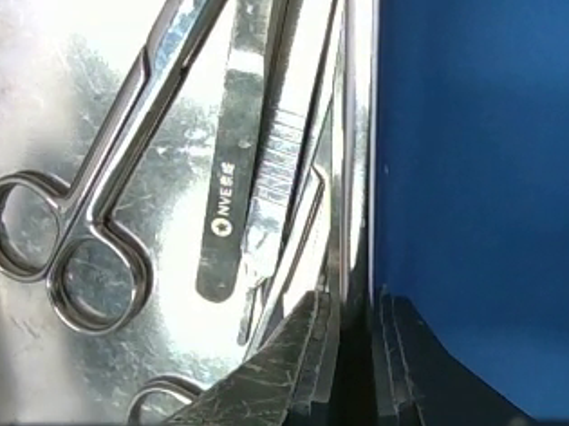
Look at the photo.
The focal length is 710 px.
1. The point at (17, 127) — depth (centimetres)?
19.2 cm
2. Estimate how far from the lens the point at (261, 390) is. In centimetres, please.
9.0 cm
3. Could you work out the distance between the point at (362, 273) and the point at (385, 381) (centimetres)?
3.6 cm
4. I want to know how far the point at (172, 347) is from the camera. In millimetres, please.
192 mm
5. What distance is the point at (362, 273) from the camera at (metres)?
0.126 m
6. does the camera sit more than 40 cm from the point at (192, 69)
Nope
